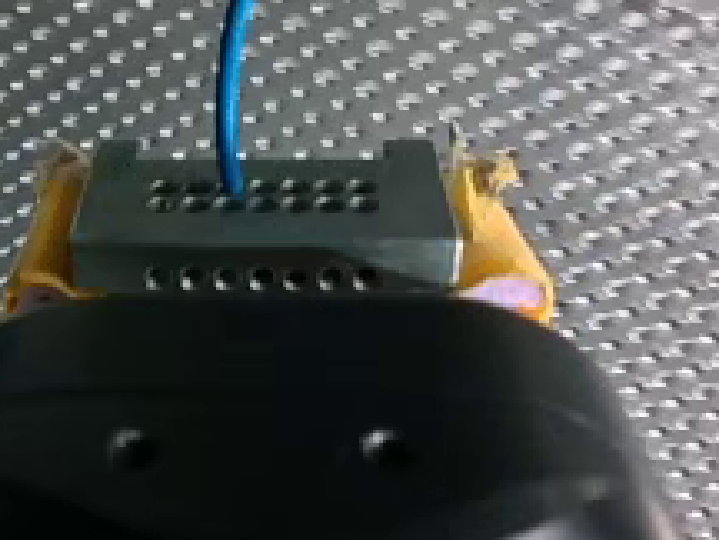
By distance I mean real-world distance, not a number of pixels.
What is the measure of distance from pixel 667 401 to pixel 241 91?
0.265m

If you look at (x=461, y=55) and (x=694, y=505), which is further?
(x=694, y=505)

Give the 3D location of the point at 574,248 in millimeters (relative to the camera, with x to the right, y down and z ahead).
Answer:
(102, -10, 495)

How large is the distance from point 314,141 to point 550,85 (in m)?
0.111

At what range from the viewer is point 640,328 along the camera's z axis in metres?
0.511

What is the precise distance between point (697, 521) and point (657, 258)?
0.526ft

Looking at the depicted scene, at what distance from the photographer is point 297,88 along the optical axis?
474mm

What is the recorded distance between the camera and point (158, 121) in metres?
0.490

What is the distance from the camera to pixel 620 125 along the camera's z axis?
46.3 centimetres

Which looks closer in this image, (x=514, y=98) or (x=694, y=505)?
(x=514, y=98)

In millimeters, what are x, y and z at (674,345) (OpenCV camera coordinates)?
(152, 37, 513)

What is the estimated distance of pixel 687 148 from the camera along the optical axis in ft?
1.524

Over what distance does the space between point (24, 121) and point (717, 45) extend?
0.326 meters

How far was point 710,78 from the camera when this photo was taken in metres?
0.449

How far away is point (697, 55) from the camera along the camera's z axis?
44.5 centimetres

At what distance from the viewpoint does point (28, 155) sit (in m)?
0.509

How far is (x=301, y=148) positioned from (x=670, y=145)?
0.166 metres

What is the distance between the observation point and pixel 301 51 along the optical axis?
464 mm

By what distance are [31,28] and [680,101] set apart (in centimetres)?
30.2

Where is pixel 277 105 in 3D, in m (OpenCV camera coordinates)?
(-0.039, -0.080, 0.481)
